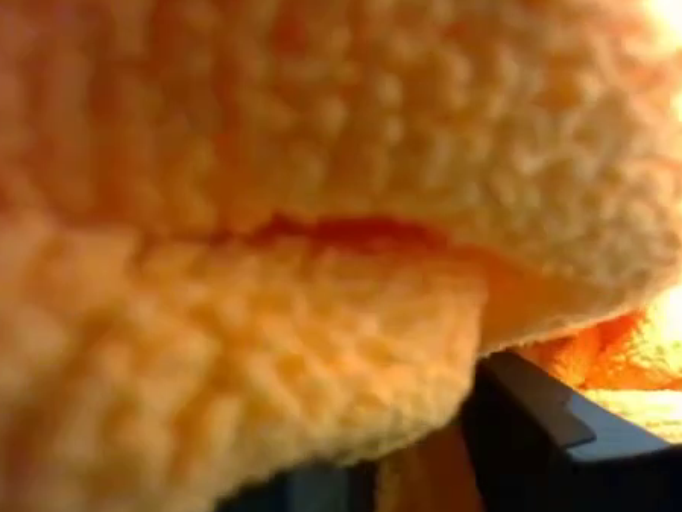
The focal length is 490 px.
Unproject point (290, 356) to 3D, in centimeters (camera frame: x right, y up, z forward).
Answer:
(-0.5, -1.1, 5.2)

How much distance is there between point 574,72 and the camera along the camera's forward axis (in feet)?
0.192

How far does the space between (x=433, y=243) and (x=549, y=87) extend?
25 millimetres

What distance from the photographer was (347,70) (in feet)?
0.170

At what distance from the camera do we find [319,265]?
6.1 centimetres

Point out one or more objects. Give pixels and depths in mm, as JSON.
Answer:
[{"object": "orange towel", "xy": [242, 216], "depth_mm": 58}]

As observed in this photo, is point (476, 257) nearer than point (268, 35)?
No

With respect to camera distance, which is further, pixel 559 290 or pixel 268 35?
pixel 559 290

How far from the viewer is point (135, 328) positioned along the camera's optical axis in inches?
1.88

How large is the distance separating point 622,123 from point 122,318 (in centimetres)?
6.5

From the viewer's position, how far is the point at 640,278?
74mm

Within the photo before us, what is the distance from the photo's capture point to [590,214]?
0.067 m

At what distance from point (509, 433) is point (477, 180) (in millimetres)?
37

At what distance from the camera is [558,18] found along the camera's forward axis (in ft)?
0.181

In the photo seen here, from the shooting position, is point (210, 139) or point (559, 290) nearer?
point (210, 139)

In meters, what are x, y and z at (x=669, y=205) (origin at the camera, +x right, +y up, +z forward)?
(0.049, 0.007, 0.069)

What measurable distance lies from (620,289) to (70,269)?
0.245 feet

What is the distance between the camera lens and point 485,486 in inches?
3.14
